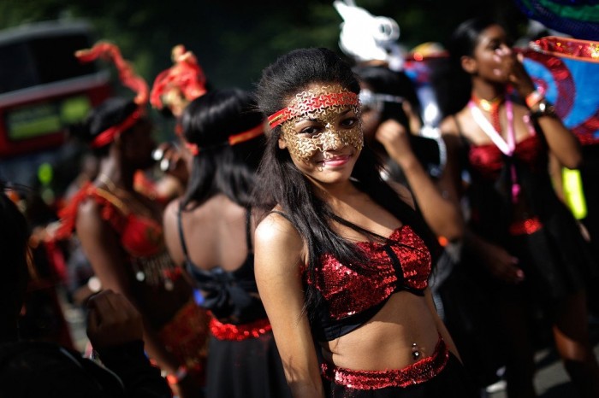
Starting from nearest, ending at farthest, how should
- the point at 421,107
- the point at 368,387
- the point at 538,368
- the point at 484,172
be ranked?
the point at 368,387 < the point at 484,172 < the point at 538,368 < the point at 421,107

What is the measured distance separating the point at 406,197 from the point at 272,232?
2.05 ft

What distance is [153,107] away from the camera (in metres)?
4.56

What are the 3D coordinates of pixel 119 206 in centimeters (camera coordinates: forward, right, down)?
(406, -103, 4)

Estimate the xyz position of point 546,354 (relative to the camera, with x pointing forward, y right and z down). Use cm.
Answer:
(523, 182, 115)

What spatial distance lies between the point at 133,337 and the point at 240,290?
1176 millimetres

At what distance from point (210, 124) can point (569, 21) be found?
5.22 feet

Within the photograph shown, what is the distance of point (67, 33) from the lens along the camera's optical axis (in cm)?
1480

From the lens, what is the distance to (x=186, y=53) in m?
4.27

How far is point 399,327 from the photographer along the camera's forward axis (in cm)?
226

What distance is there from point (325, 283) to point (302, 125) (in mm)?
517

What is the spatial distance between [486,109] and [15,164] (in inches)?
490

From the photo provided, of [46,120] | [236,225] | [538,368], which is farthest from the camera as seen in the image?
[46,120]

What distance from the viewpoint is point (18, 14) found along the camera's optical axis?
20.9m

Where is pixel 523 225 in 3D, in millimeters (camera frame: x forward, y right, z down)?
(3607, 1135, 137)

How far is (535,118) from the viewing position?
3.45 meters

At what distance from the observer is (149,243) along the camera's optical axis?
4137 millimetres

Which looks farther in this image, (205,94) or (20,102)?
(20,102)

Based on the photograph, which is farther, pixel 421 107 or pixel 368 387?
pixel 421 107

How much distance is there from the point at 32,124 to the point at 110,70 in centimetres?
1024

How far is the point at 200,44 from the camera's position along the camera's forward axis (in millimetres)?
22828

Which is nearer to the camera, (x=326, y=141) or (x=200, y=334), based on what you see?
(x=326, y=141)

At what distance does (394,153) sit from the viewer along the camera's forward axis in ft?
11.6
